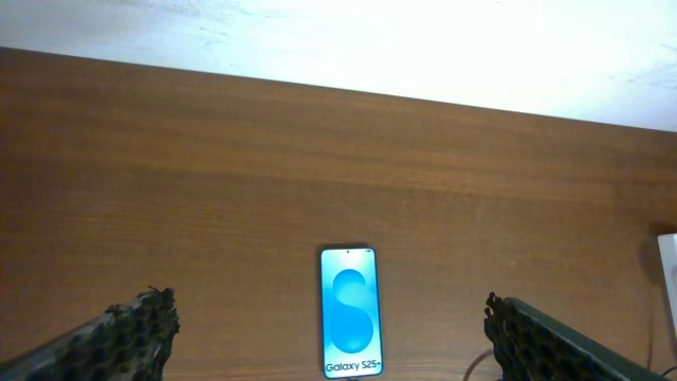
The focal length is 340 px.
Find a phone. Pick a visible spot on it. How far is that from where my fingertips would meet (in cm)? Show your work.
Where the fingertips would meet: at (335, 312), depth ≈ 9.5 cm
Phone: at (351, 316), depth ≈ 43.9 cm
Forward = object depth - fingertip depth = 43.9 - 9.5 = 34.4 cm
Right of the fingertips ≈ 1.7 cm
Down from the fingertips ≈ 12.7 cm
Distance = √(forward² + right² + down²) = √(34.4² + 1.7² + 12.7²) = 36.7 cm
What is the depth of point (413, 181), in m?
0.512
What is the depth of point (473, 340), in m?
0.466
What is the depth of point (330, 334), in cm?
43.0
